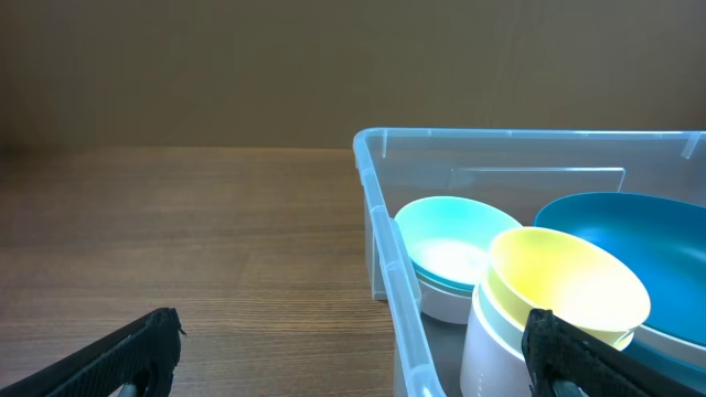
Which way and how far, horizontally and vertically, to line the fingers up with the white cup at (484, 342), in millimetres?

72 mm to the right, then 82 mm down

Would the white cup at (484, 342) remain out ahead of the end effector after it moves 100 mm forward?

no

